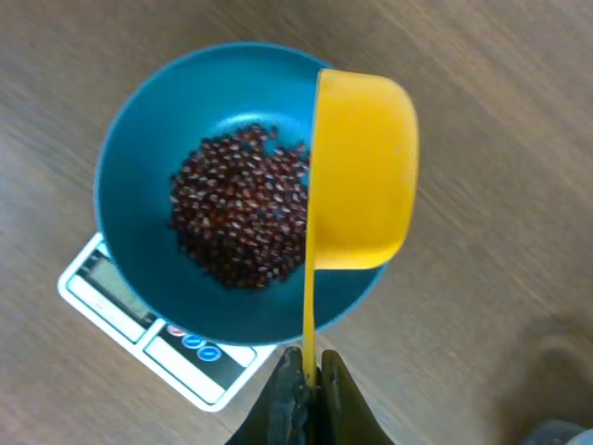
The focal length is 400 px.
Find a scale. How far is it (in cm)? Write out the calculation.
Location: (205, 368)
Endpoints: (67, 268), (245, 382)
Span in the image = sqrt((245 - 67)^2 + (382 - 268)^2) = 211 px
Actual span: about 15.6 cm
Distance from the camera = focal length * actual span / span in the image = 400 * 15.6 / 211 = 29.6 cm
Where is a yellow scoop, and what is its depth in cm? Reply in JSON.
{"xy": [365, 137], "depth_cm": 10.9}
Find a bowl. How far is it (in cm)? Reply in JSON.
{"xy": [239, 84], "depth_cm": 25.6}
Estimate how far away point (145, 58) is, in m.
0.319
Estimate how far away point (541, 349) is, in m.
0.345
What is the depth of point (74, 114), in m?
0.312
